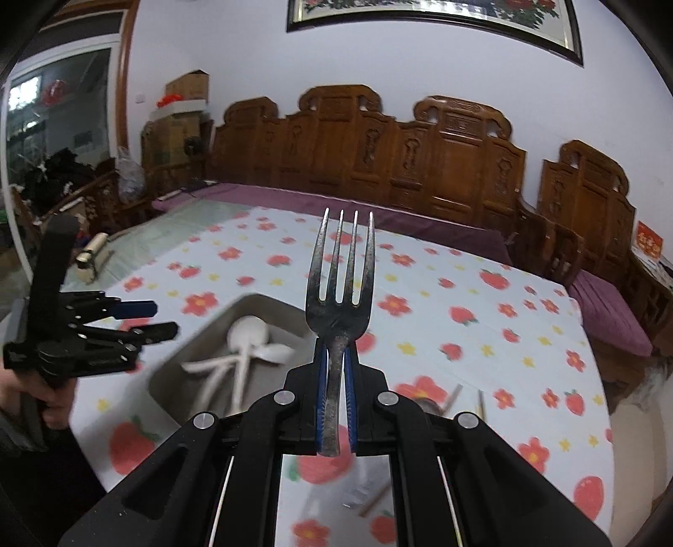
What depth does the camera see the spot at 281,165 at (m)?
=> It's roughly 1.491 m from the lens.
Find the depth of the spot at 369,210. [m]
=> Roughly 1.199 m from the viewpoint.
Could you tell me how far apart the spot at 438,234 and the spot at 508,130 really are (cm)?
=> About 69.3 cm apart.
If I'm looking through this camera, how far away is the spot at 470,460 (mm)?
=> 48 mm.
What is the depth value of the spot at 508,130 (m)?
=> It's roughly 0.888 m from the lens.
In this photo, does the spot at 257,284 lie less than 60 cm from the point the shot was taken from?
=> Yep
